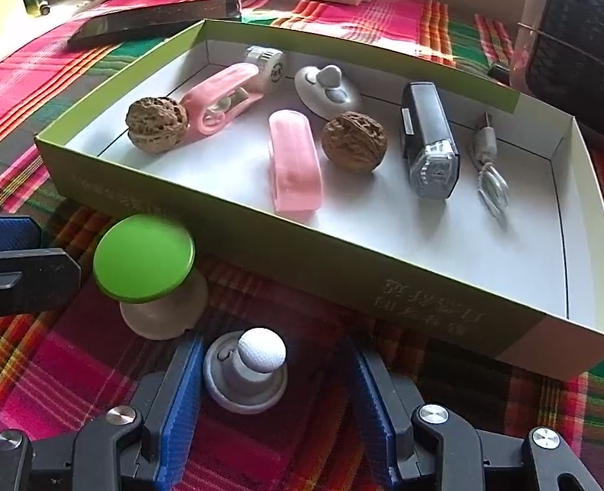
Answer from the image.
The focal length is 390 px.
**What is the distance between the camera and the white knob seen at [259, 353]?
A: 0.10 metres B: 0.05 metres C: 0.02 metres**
A

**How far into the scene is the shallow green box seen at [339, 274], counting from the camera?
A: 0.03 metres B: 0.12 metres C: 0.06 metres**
B

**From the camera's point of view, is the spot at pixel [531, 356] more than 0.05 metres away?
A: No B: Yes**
B

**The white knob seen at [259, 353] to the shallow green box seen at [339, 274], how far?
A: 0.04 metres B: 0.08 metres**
A

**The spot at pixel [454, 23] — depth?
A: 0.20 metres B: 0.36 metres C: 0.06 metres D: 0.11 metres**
B

